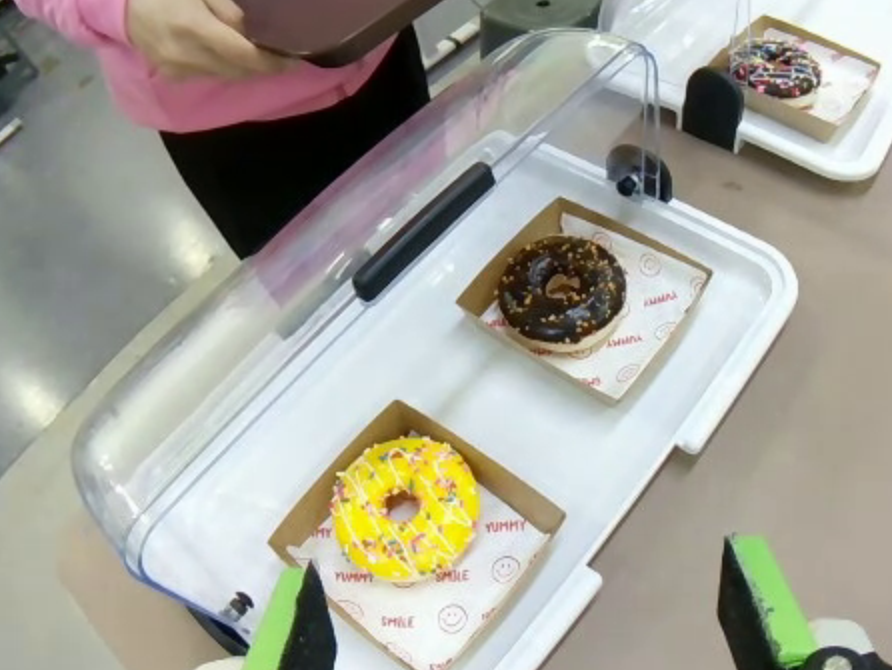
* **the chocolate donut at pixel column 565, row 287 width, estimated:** 9.2 cm
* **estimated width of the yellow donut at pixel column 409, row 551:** 9.0 cm
